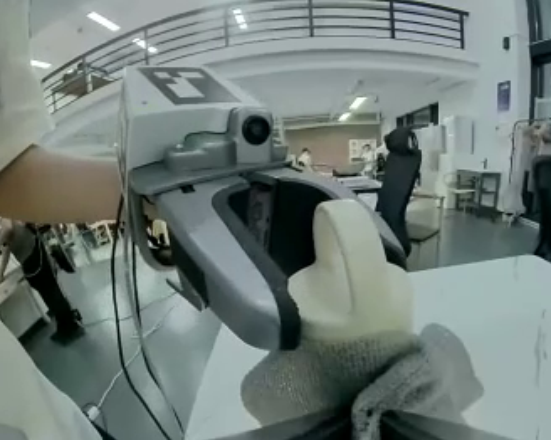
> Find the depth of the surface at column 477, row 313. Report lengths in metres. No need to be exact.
It's about 0.28 metres away.
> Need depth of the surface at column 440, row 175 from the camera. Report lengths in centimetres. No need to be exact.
It's 391 centimetres away.
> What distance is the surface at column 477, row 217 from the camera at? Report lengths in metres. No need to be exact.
Looks like 3.12 metres.
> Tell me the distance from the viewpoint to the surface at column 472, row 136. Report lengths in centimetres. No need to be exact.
I'd say 348 centimetres.
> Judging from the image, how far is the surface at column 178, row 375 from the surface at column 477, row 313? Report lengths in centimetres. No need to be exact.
Approximately 161 centimetres.
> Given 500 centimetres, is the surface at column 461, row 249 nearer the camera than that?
Yes.
